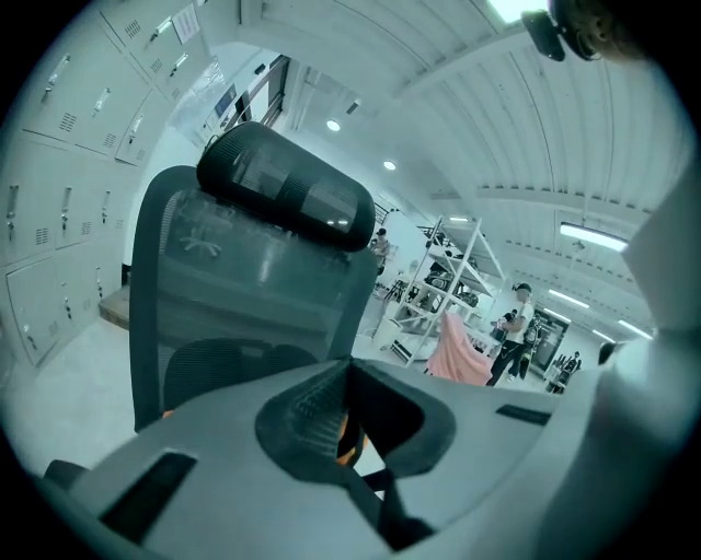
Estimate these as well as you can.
(1) Let me know the depth of the spot at (436, 336).
Solution: 291.5 centimeters
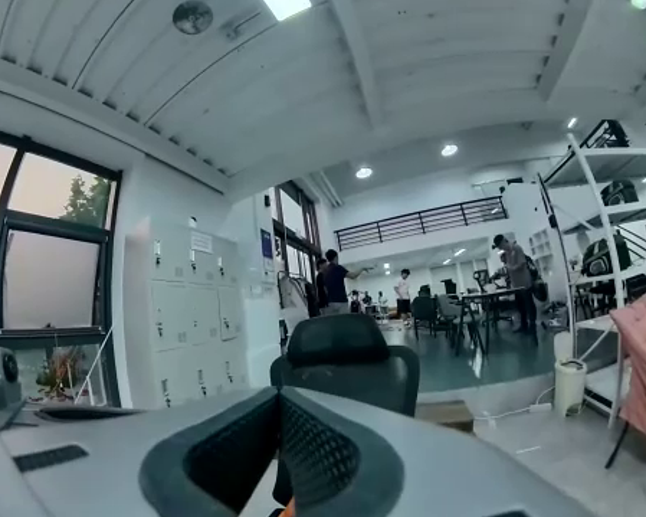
(2) Let me know the depth of the spot at (350, 94).
Solution: 177.5 centimeters
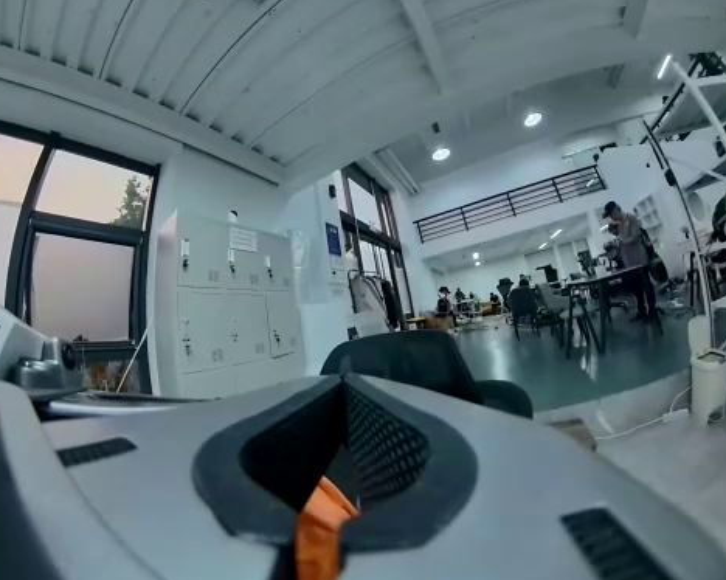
(3) Let me know the depth of the spot at (165, 385).
Solution: 104.9 centimeters
